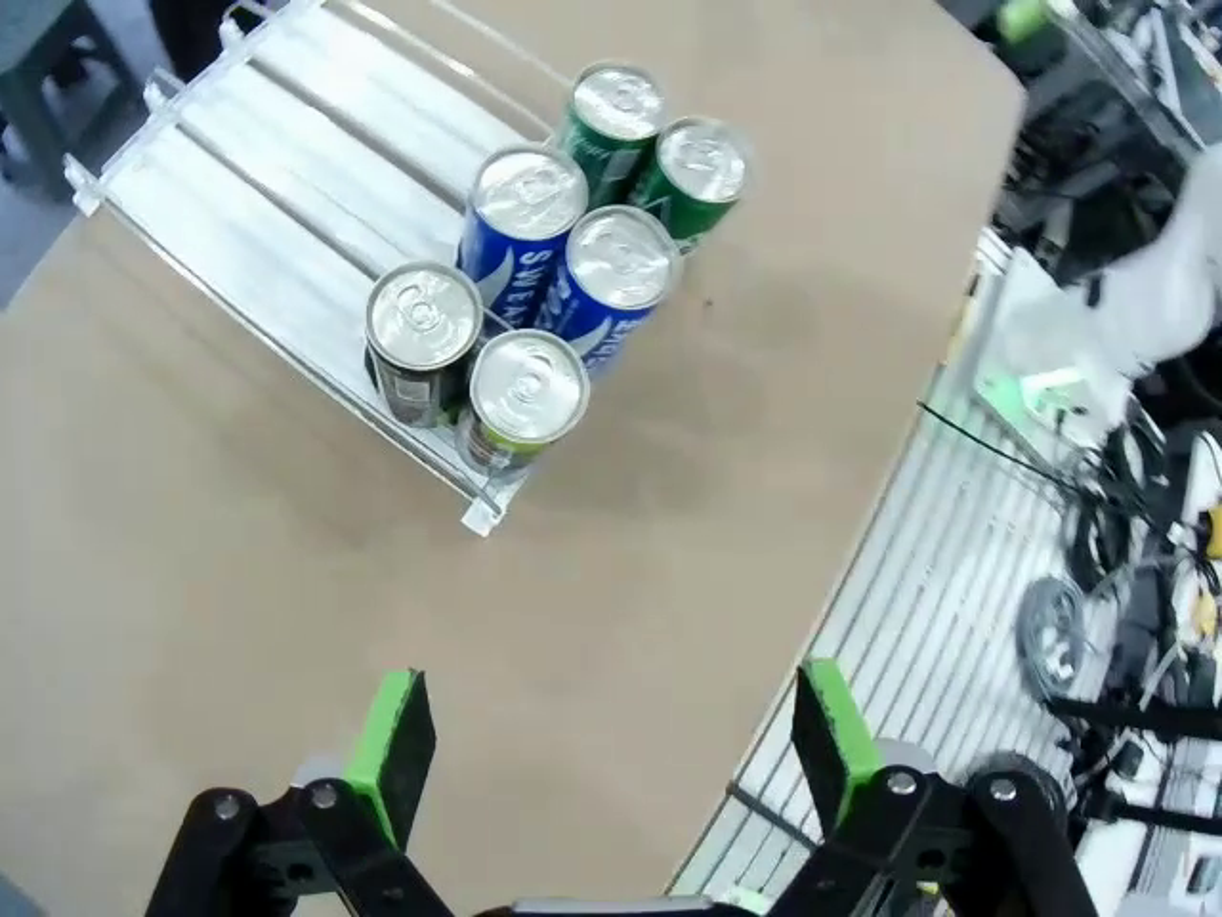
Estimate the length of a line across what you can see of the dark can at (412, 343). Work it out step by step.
Real span: about 4.5 cm
Opposite edges: (369, 343), (472, 343)
Span in pixels = 472 - 369 = 103 px
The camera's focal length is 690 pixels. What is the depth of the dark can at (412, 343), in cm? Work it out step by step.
Distance = focal length * real span / span in pixels = 690 * 4.5 / 103 = 30.1 cm
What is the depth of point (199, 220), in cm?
37.2
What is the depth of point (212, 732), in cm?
33.9
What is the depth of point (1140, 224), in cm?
182.0
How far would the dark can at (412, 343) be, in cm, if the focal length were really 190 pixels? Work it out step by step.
Distance = focal length * real span / span in pixels = 190 * 4.5 / 103 = 8.3 cm
